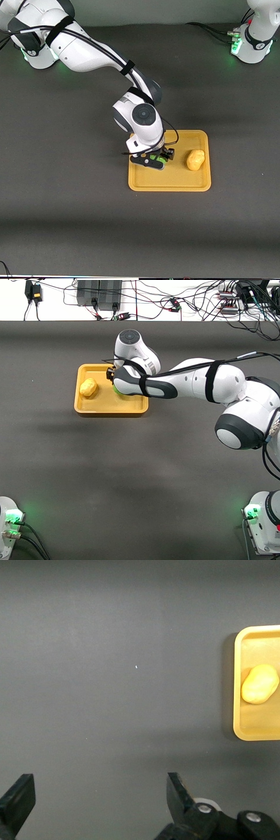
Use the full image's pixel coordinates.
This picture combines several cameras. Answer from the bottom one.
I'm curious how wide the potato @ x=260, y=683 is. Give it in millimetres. Roughly 67 mm.
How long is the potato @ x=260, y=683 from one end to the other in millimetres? around 96 mm
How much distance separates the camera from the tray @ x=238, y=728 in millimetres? It's roughly 533 mm from the lens.
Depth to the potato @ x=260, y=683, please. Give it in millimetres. Roughly 499 mm from the viewpoint.
